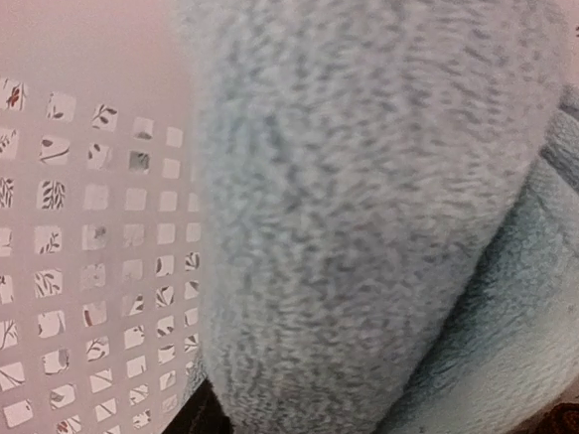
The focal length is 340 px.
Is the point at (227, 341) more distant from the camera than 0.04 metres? Yes
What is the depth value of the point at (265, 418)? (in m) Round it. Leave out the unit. 0.06
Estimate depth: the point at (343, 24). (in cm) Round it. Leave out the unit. 4
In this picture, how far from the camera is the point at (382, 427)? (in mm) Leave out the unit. 64
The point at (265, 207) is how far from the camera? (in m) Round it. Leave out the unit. 0.05
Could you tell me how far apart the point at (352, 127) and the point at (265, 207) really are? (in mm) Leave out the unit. 19
